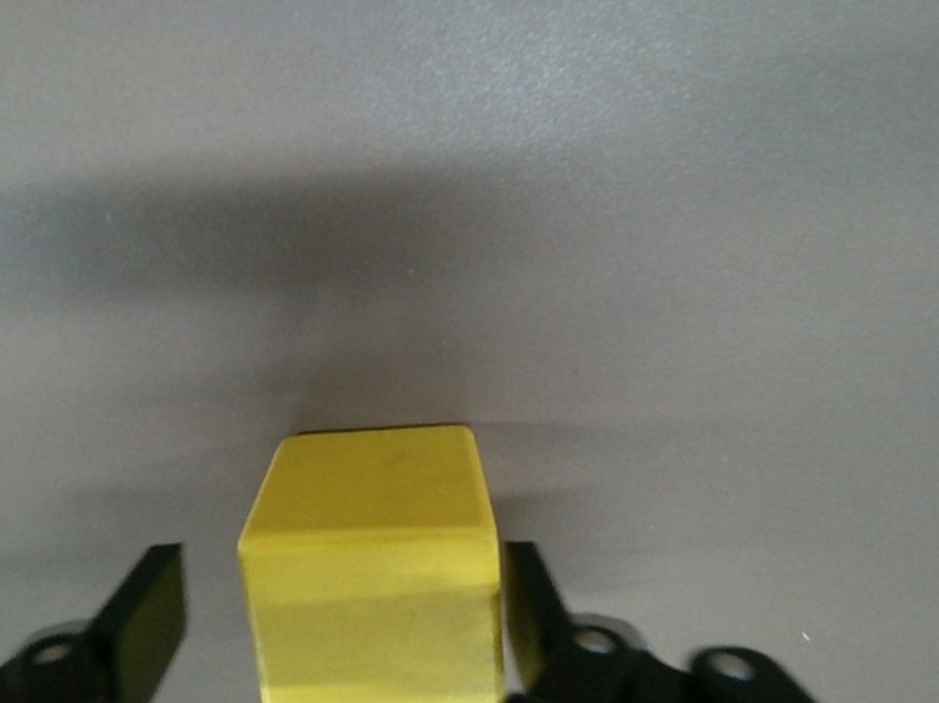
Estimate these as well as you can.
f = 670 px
Q: how far are the fingertips from the yellow block seen at column 374, row 589 (centimetres)? Round it. Reply in plain English.
The gap is 3 cm.
